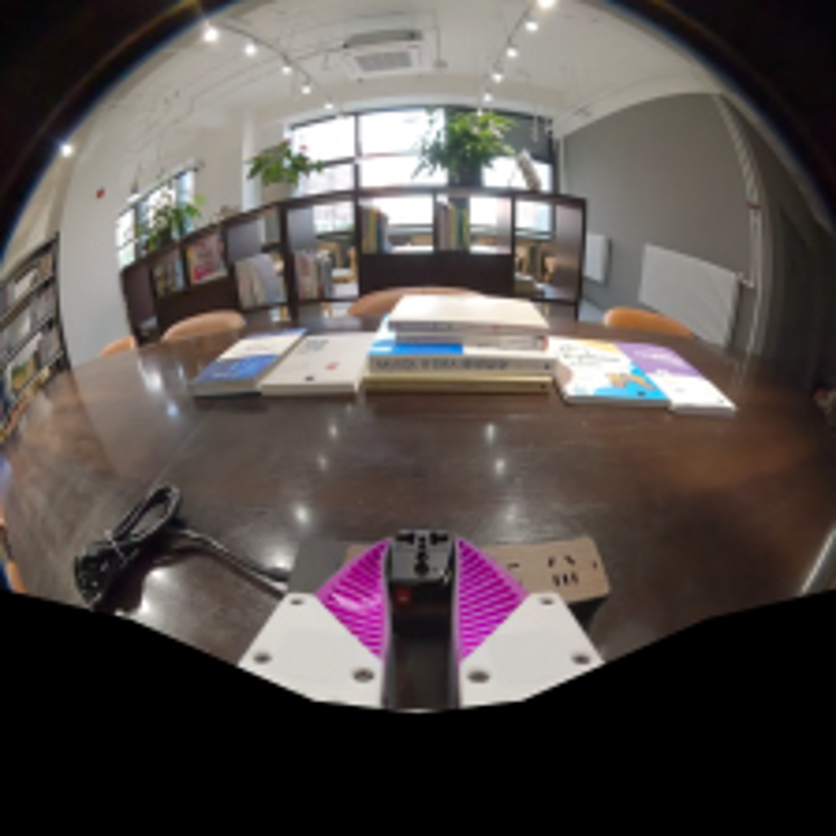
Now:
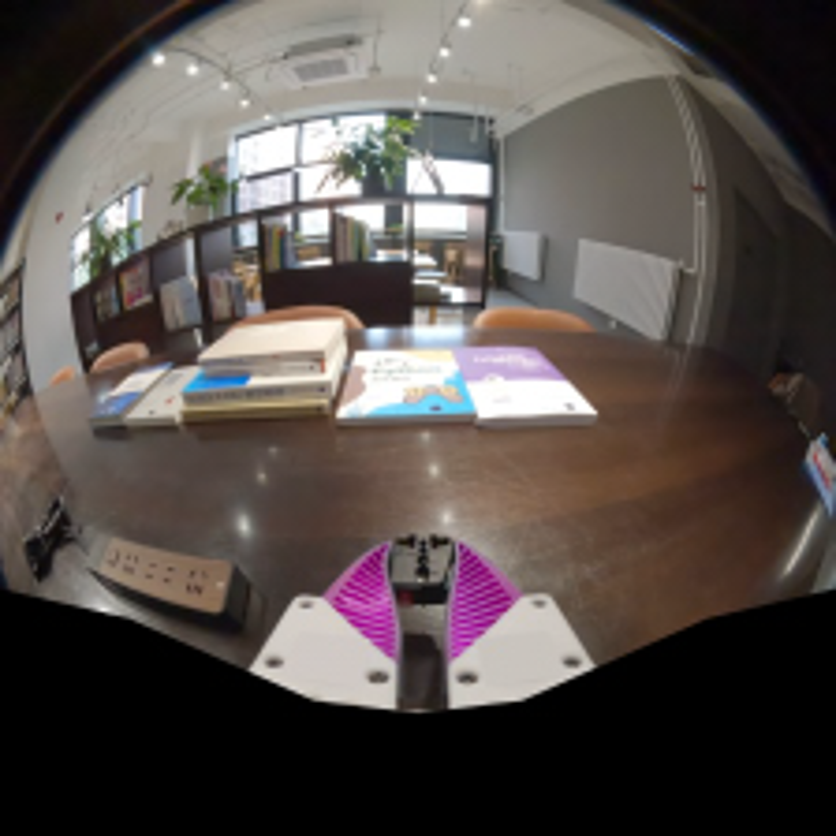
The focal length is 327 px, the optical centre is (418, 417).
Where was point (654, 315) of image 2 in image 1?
[718, 323]
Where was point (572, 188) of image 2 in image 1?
[636, 193]
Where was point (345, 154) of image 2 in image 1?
[437, 144]
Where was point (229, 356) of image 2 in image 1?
[435, 321]
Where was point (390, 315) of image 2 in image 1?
hidden
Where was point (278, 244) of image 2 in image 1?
[374, 227]
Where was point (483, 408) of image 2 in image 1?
[671, 397]
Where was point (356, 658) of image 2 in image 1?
on the gripper
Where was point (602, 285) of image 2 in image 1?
[668, 292]
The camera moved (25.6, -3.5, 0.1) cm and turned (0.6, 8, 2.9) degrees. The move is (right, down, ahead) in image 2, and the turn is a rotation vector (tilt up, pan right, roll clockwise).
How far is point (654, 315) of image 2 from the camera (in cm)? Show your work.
Same point in image 1: (718, 323)
Lens distortion: too large to triangulate
Depth ≈ 207.1 cm
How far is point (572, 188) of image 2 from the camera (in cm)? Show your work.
Same point in image 1: (636, 193)
Lens distortion: too large to triangulate
Depth ≈ 290.1 cm
